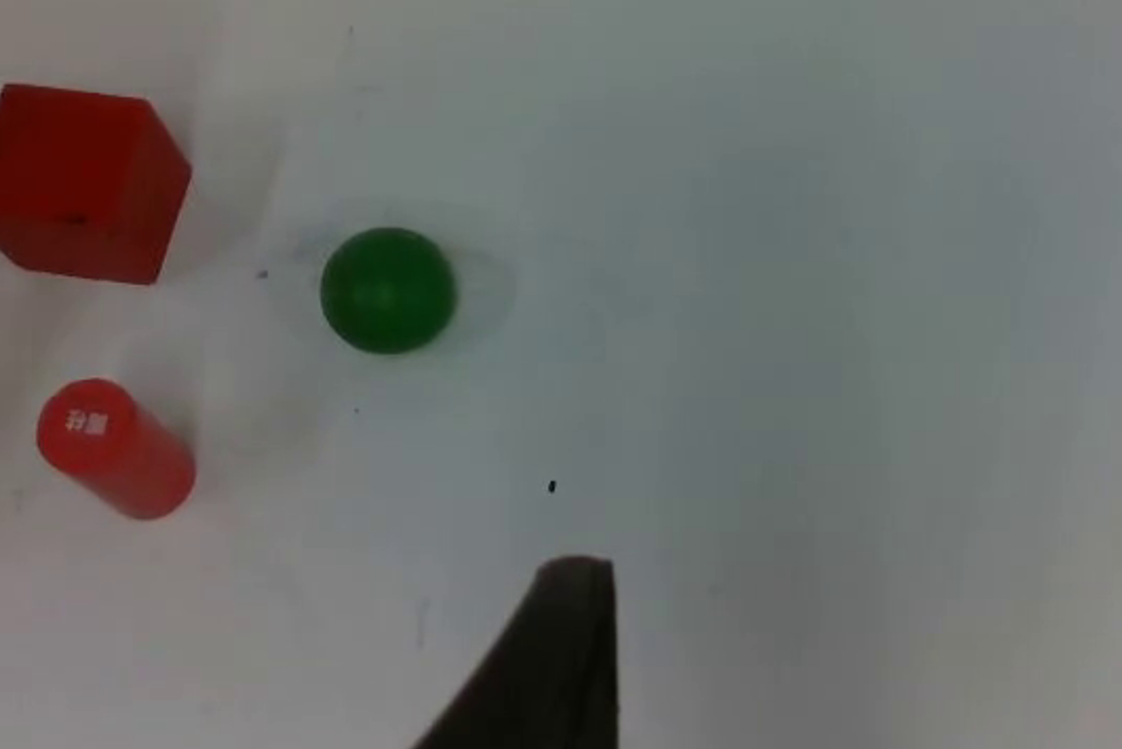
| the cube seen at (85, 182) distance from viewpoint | 414 mm |
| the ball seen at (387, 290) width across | 43 mm |
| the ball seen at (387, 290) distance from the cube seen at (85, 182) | 101 mm |
